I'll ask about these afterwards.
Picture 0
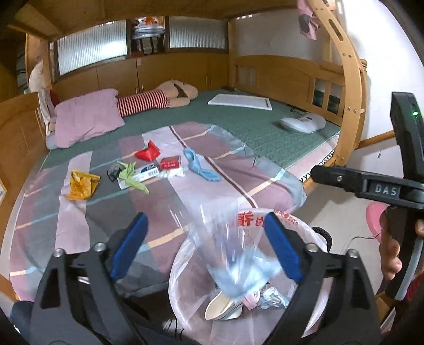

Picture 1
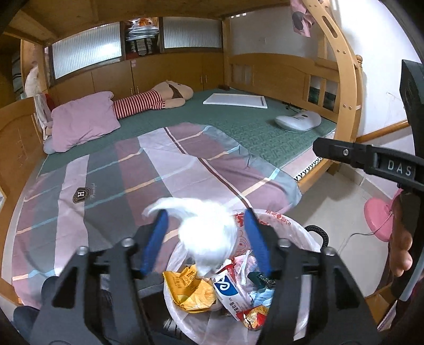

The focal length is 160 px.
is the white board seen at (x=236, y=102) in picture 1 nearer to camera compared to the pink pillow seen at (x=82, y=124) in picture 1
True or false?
false
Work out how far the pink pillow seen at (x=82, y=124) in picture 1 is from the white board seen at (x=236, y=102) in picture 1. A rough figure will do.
113 cm
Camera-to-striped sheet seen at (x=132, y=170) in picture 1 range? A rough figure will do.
54 cm
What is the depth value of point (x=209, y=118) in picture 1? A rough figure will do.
92 cm
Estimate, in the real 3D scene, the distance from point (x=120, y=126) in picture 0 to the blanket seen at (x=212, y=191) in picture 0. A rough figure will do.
79 cm
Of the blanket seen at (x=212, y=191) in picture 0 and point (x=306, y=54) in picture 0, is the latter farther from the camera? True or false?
true
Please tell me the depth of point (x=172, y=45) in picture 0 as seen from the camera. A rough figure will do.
127 cm
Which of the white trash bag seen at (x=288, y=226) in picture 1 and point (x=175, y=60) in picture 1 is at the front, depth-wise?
the white trash bag seen at (x=288, y=226) in picture 1
